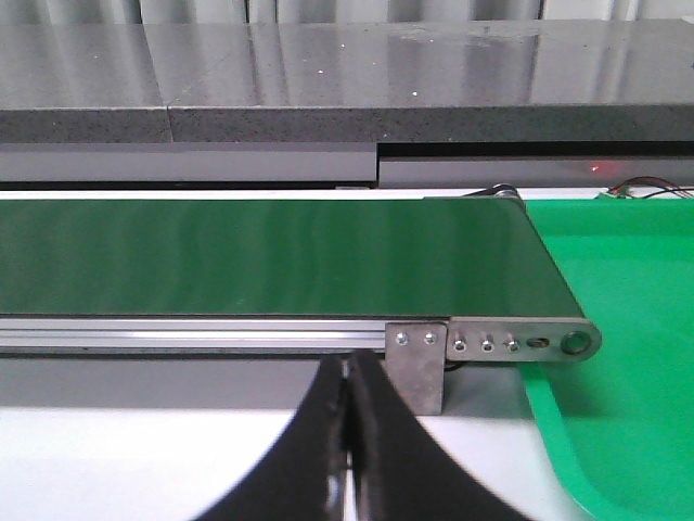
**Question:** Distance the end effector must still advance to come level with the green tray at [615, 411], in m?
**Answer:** Moving straight along its axis, the tool tip reaches the level of the green tray at [615, 411] after 0.167 m.

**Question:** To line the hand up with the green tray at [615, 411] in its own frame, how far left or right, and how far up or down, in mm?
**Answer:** The sideways and vertical offset from the gripper's axis to the green tray at [615, 411] is 156 mm to the right and 131 mm down.

